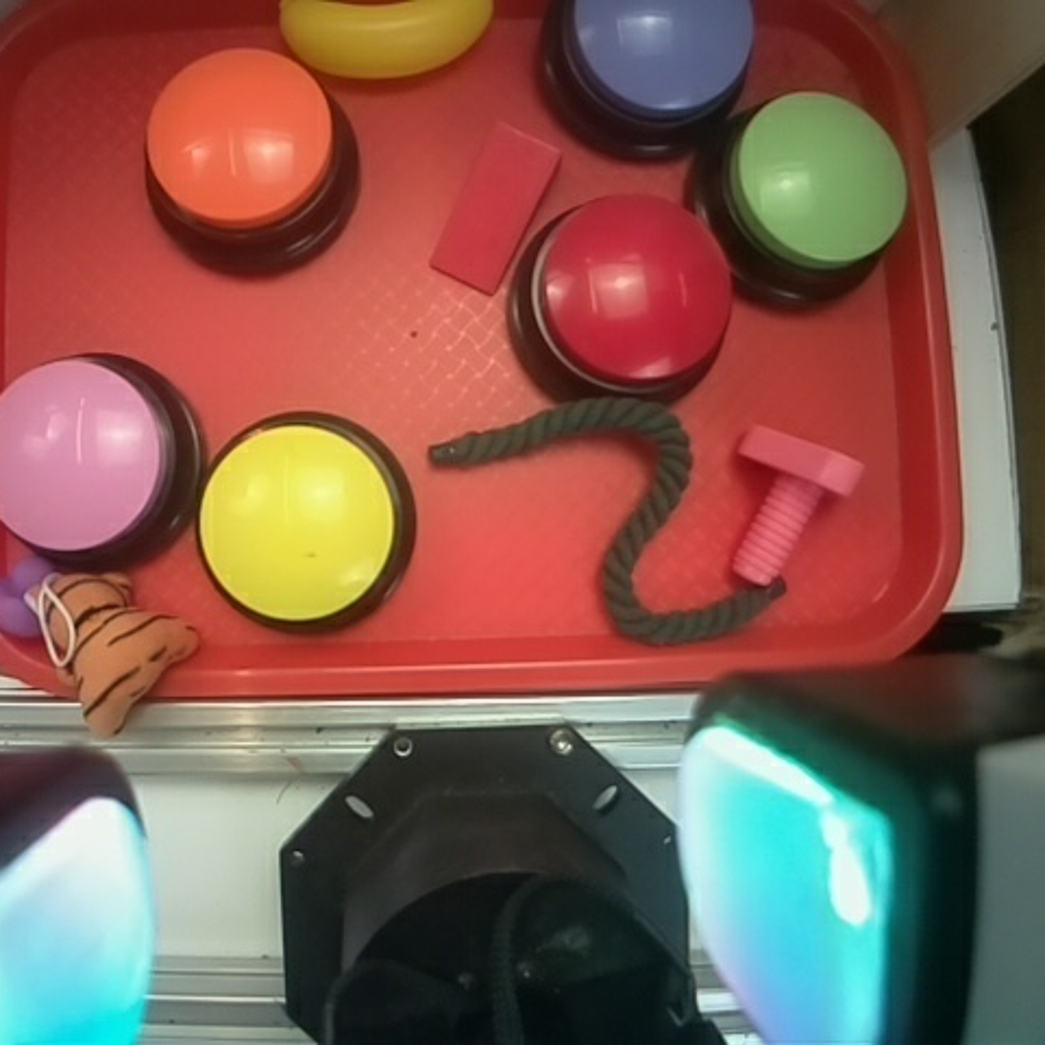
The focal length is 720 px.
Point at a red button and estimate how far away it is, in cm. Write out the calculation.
Pixel: (634, 284)
Opposite edges: (536, 292), (730, 292)
Apparent size = 730 - 536 = 194 px
Real size ≈ 7.5 cm
Depth = focal length * real size / apparent size = 720 * 7.5 / 194 = 27.8 cm
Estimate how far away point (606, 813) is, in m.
0.270
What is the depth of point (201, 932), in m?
0.285
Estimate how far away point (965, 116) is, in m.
0.275
